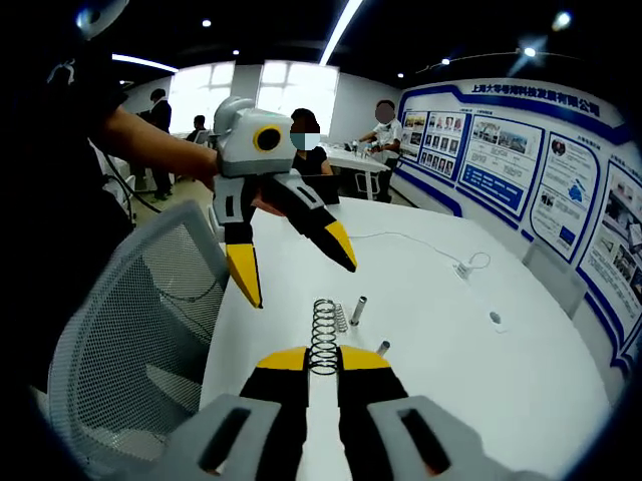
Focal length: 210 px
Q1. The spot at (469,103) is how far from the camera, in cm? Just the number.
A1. 188.5

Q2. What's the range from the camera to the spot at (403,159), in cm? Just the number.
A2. 386.8

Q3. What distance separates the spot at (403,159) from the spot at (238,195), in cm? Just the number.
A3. 443.3

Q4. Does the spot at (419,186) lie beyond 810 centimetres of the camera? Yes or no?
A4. No.

